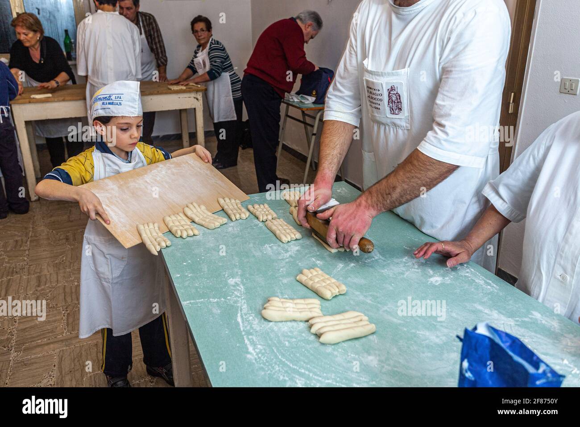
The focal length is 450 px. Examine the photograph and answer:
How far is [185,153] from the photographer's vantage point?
2.26m

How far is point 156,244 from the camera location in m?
1.61

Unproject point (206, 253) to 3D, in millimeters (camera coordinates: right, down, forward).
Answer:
(-291, 140, 1581)

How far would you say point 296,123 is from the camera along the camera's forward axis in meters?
6.11

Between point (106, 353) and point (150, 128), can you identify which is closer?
point (106, 353)

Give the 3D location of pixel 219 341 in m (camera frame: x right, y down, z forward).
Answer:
(-0.17, 0.32, 1.12)

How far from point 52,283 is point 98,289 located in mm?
1521

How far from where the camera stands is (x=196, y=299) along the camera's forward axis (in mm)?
1296

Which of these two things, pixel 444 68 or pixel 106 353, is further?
pixel 106 353

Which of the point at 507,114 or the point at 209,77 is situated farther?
the point at 209,77

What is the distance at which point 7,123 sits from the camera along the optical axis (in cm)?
411

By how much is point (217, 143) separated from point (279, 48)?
82.5 inches

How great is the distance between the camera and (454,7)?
1530mm

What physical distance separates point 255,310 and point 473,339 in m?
0.64

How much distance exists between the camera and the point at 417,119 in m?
1.72

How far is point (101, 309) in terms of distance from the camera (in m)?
2.01

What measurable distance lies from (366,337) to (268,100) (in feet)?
11.8

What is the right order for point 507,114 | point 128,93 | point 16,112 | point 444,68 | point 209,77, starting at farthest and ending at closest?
point 209,77 → point 16,112 → point 507,114 → point 128,93 → point 444,68

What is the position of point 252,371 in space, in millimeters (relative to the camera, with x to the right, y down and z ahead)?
(-85, 355, 1014)

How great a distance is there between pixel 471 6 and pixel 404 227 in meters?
0.80

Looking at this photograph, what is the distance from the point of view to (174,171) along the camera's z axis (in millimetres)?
2043

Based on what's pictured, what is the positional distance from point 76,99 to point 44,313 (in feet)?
8.56
